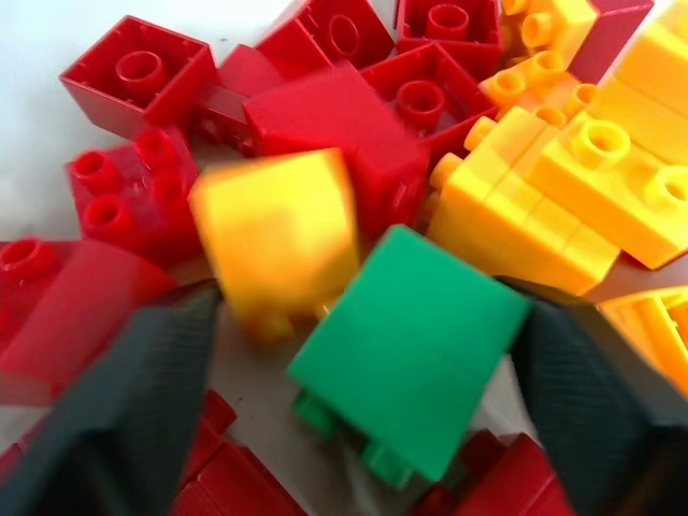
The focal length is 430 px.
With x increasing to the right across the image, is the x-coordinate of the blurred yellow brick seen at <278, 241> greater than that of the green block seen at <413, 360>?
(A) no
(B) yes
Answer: (A)
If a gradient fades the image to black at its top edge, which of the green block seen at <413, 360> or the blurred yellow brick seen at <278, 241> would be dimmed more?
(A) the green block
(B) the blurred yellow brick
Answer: (B)
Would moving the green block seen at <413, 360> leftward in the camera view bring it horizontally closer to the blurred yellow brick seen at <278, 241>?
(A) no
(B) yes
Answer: (B)
